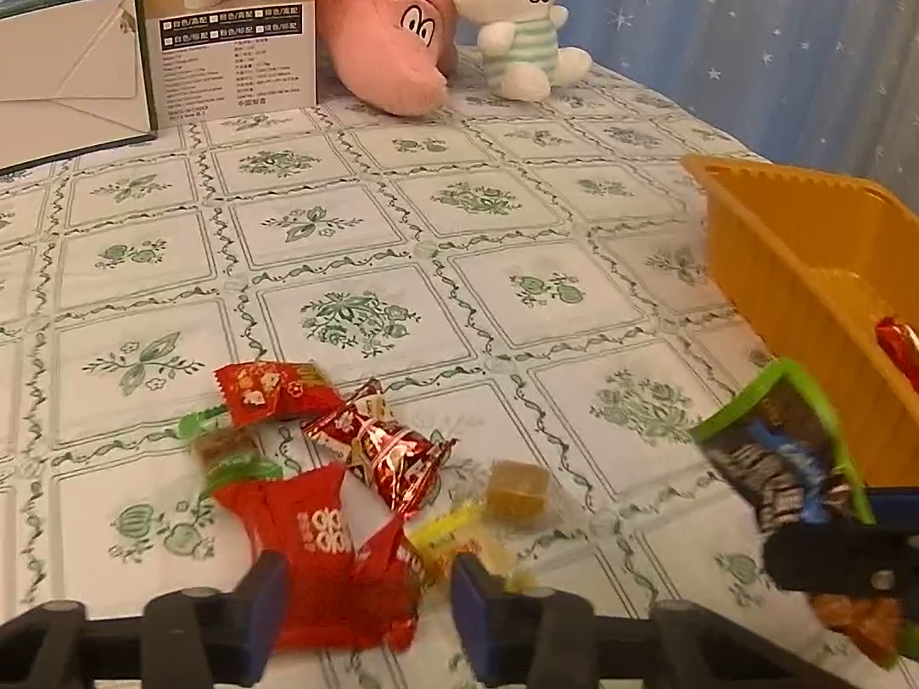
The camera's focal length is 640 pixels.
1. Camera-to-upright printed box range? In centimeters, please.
40.6 centimeters
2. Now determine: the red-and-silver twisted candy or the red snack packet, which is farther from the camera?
the red-and-silver twisted candy
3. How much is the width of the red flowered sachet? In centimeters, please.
2.3 centimeters
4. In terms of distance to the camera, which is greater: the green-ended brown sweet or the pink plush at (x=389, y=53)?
the pink plush
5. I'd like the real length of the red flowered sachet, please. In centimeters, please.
4.4 centimeters
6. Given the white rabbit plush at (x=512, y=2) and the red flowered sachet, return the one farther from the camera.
the white rabbit plush
